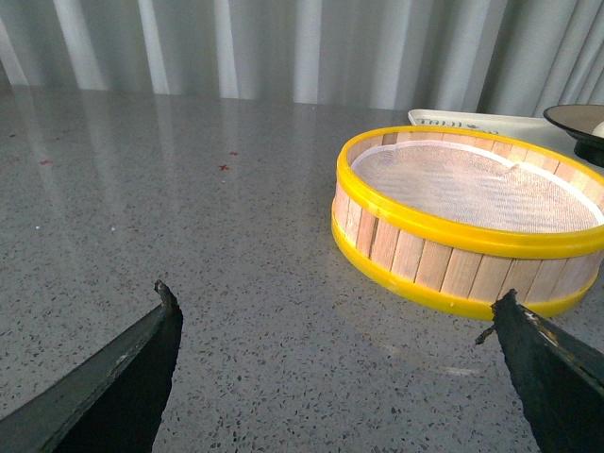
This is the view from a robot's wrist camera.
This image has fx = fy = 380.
[request] Does pixel 473,111 or pixel 471,150 sit farther from the camera?
[a] pixel 471,150
[b] pixel 473,111
[reply] b
[request] how much deeper in the frame is pixel 497,76 than pixel 77,387
[a] 91mm
[b] 333mm
[c] 637mm
[d] 174mm
[reply] c
[request] how far pixel 303,192 from pixel 356,371
[a] 69mm
[b] 126mm
[c] 229mm
[d] 38mm
[reply] c
[request] which is nearer, pixel 45,53 or pixel 356,371
[a] pixel 45,53
[b] pixel 356,371
[reply] b
[request] Checking: how far is pixel 471,150 from pixel 77,387?
[a] 1792mm
[b] 413mm
[c] 861mm
[d] 199mm
[reply] b
[request] What is the distance between the camera and pixel 303,192?
[a] 720mm
[b] 403mm
[c] 1287mm
[reply] b
